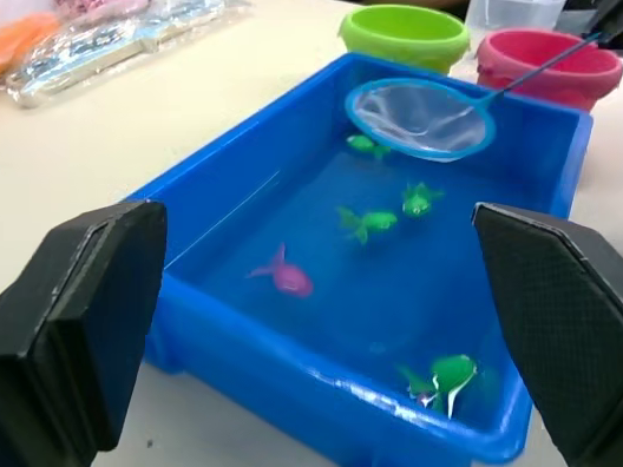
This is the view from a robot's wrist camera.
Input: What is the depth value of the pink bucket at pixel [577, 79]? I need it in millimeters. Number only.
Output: 375
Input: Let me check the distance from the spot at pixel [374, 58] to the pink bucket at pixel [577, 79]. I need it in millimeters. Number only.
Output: 163
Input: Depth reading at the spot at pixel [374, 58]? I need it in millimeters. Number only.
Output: 401
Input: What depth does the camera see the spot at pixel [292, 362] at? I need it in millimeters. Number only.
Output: 172
